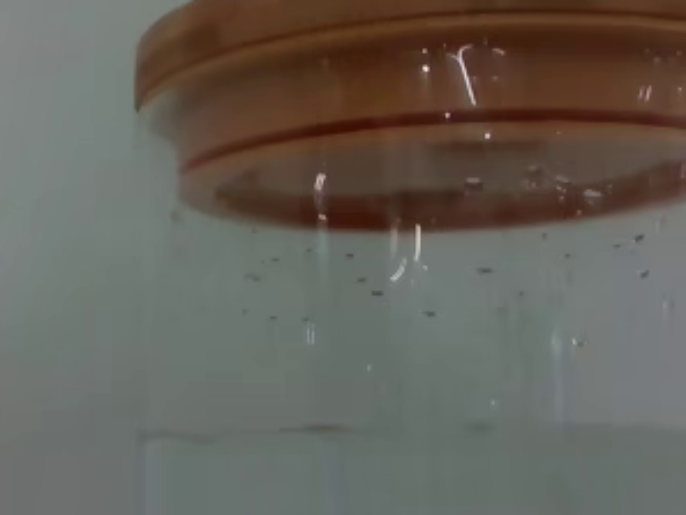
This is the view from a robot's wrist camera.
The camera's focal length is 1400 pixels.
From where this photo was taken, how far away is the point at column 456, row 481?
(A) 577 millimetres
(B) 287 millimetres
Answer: (B) 287 millimetres
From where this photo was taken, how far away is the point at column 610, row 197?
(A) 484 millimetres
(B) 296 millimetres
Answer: (B) 296 millimetres
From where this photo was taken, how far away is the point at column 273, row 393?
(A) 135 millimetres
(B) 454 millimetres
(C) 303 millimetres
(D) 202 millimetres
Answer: (C) 303 millimetres
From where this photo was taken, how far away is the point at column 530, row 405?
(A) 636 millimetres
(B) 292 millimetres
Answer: (B) 292 millimetres
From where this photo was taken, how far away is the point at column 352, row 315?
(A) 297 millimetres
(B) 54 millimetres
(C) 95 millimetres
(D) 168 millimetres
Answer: (A) 297 millimetres
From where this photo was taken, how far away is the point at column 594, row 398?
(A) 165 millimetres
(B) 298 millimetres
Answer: (B) 298 millimetres
